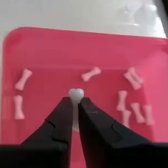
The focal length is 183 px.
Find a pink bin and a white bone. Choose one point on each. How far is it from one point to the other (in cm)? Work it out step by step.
Pink bin: pixel (51, 44), depth ≈ 17.4 cm
White bone: pixel (76, 94), depth ≈ 10.5 cm
Difference in the image plane ≈ 4.4 cm
Depth difference = 17.4 - 10.5 = 6.9 cm
Total distance = sqrt(difference in the image plane^2 + depth difference^2) = sqrt(4.4^2 + 6.9^2) = 8.2 cm
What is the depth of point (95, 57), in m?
0.20
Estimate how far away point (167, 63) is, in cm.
20.5
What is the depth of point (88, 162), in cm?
8.3
